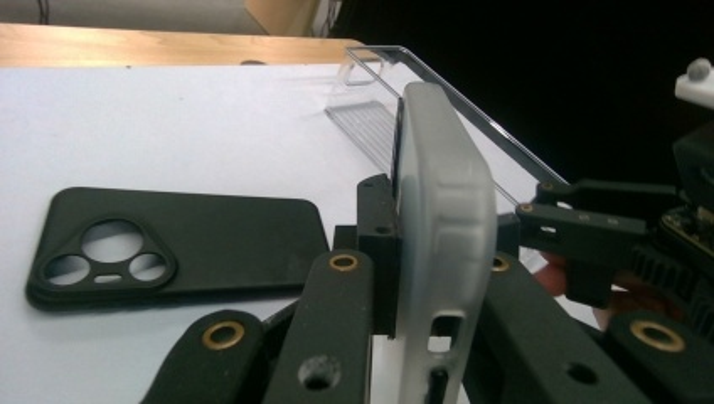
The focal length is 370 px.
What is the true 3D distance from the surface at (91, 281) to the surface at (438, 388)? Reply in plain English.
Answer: Roughly 18.7 cm.
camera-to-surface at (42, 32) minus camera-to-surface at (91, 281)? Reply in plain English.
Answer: The surface at (42, 32) sits 15.8 cm further back.
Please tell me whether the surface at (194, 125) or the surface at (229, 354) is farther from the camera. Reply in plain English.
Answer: Farther: the surface at (194, 125)
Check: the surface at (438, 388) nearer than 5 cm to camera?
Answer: No.
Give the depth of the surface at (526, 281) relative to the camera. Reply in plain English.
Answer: The camera is 7.1 cm from the surface at (526, 281).
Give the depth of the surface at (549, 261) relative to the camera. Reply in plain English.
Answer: Approximately 17.0 cm.
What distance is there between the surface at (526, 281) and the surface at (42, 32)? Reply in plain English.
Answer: That's roughly 46.1 cm.
